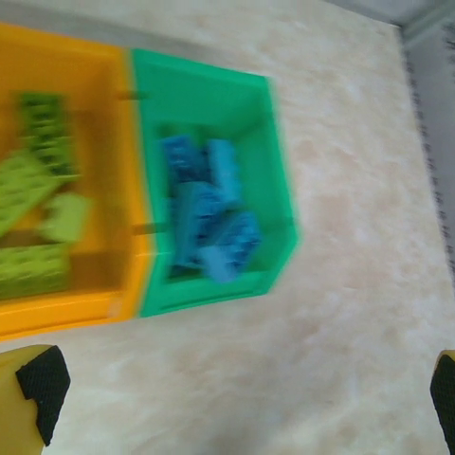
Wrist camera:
> Left or right: where is the blue lego located at (225, 256) relative to the jaws?
Left
> Robot self-check: advance 40 centimetres in gripper direction; still short of the green lego located at (68, 208)? (Y/N)
N
> Along the approach direction, how far is the blue lego located at (225, 256) past the fingertips? Round it. Don't use digits.
Seventeen centimetres
> The green lego located at (68, 208) — left of the gripper or not? (Y/N)
Y
